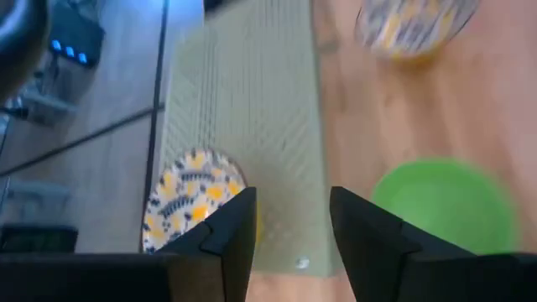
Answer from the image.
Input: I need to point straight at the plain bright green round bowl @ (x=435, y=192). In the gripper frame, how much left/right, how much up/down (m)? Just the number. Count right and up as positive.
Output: [0.169, -0.085]
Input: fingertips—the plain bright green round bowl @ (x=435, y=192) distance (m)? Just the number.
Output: 0.252
